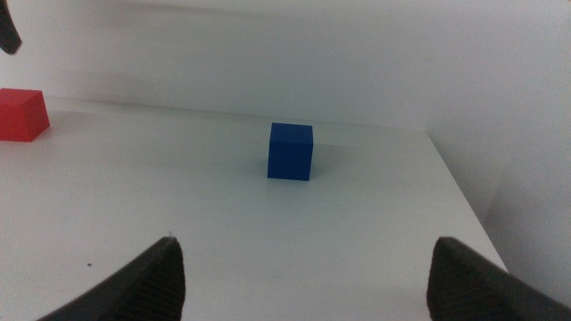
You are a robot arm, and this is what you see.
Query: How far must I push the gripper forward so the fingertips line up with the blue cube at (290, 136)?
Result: About 35.2 centimeters
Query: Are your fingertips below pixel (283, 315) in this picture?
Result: No
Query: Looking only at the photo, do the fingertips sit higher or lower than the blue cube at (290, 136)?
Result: Lower
